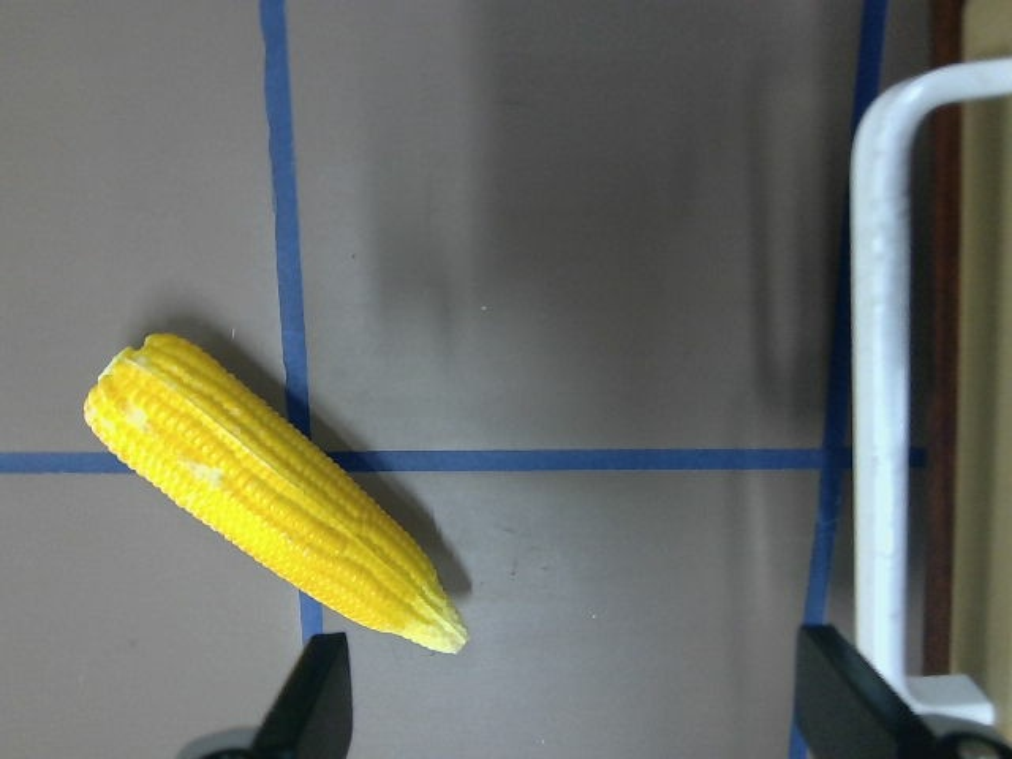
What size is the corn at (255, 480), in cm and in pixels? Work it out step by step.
Actual size: about 18.7 cm
Opposite edges: (109, 363), (463, 646)
Apparent size = sqrt((463 - 109)^2 + (646 - 363)^2) = 453 px
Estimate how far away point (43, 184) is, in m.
0.295
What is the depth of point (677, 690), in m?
0.368
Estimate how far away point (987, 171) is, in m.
0.182
